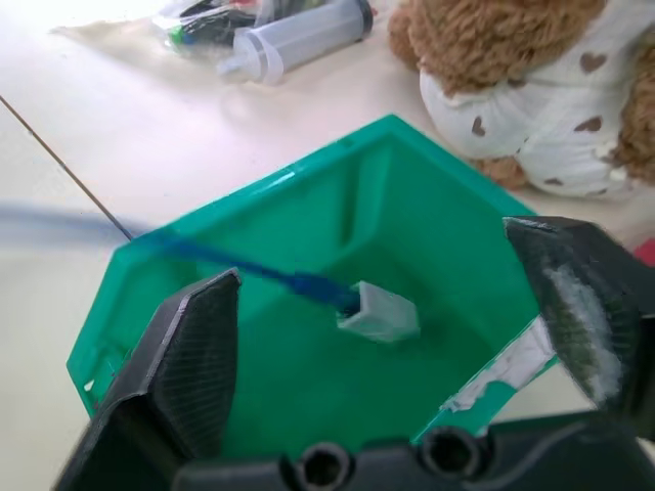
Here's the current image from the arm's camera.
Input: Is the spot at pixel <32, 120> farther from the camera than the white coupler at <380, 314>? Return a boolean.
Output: true
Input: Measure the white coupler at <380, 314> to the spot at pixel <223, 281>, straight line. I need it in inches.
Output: 4.0 in
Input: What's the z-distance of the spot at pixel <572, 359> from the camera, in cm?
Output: 7.8 cm
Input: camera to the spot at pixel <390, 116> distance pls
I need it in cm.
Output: 19.5 cm
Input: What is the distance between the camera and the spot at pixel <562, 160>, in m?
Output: 0.232 m
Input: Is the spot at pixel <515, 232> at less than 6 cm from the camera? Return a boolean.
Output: false
